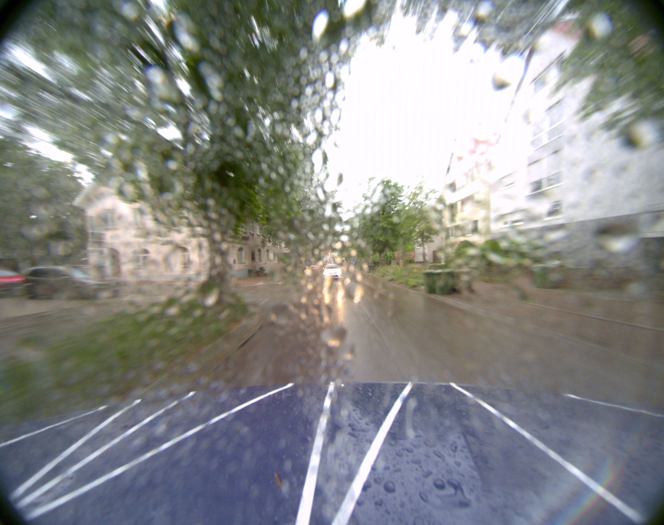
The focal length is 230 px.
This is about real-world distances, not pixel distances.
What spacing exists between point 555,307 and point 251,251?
25183mm

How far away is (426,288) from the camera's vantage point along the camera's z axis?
1100 centimetres

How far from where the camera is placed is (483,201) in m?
21.1

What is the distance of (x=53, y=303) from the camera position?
10944mm

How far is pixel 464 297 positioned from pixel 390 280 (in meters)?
8.02

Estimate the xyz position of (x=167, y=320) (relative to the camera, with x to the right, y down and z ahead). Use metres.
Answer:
(-4.04, 1.35, 5.70)

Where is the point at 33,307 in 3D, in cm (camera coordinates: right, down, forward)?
(-1272, 179, 991)

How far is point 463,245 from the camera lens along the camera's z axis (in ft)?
63.2

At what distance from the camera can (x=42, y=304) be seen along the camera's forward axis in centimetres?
1068

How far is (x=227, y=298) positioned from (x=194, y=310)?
1.37 meters

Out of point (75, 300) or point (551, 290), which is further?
point (75, 300)

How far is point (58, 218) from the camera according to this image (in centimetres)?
2419

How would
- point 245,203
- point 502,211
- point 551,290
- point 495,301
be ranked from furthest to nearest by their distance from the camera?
point 502,211, point 551,290, point 495,301, point 245,203

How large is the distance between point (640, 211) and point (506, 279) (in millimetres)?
5540

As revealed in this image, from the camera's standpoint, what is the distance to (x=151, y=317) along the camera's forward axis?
585cm

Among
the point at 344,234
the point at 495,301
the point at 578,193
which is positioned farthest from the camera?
the point at 344,234

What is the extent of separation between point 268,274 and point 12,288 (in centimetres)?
1830

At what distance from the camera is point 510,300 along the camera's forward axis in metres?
8.92

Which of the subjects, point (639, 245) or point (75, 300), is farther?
point (75, 300)

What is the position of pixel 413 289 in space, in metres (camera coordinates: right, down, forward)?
(4.47, 1.34, 12.99)

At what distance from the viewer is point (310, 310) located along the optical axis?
8273 mm

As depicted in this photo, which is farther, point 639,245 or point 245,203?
point 639,245

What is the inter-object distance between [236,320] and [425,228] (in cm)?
1092
